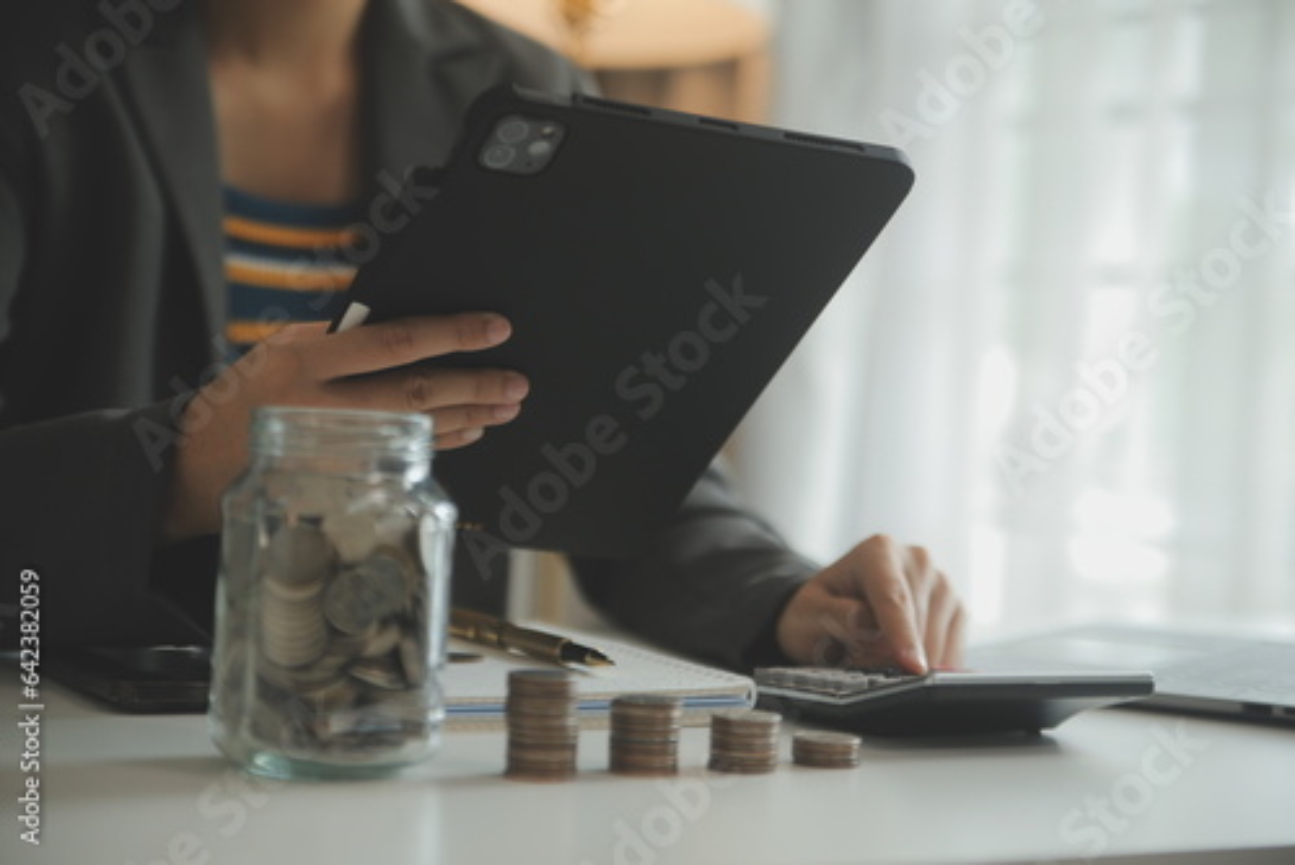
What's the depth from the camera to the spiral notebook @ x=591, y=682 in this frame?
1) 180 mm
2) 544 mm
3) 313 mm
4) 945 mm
4
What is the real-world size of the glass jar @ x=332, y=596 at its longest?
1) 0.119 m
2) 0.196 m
1
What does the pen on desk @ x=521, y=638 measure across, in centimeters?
1.1 cm
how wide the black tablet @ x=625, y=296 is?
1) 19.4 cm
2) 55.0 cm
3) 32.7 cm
1
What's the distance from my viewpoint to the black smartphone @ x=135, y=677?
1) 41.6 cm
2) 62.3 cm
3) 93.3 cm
3
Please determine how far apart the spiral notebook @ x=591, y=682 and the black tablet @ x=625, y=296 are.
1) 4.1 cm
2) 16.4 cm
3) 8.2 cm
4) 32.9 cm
2
